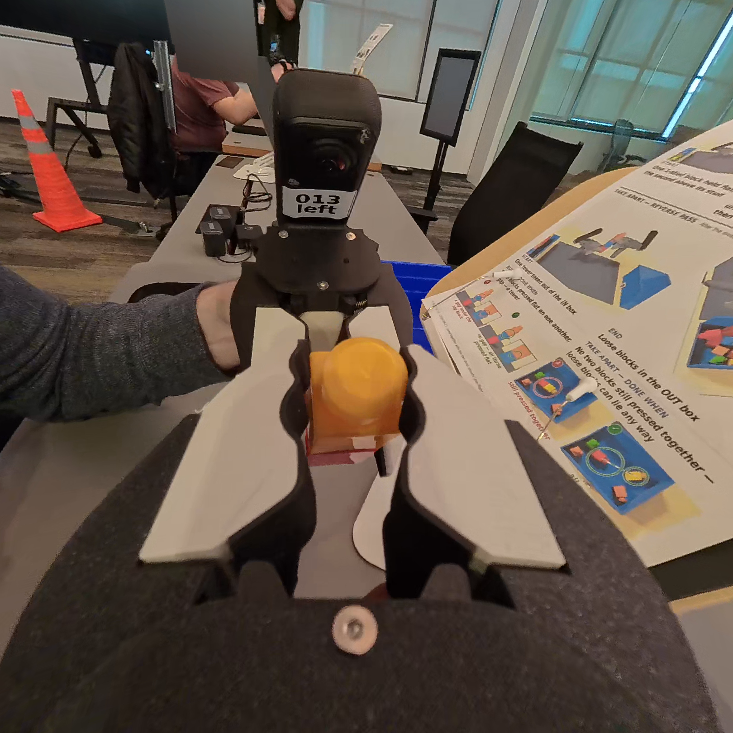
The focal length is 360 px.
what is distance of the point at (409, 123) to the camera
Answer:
466 cm
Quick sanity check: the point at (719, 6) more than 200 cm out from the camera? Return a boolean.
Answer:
True
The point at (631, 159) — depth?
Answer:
503 cm
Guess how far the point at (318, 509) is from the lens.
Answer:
38 cm
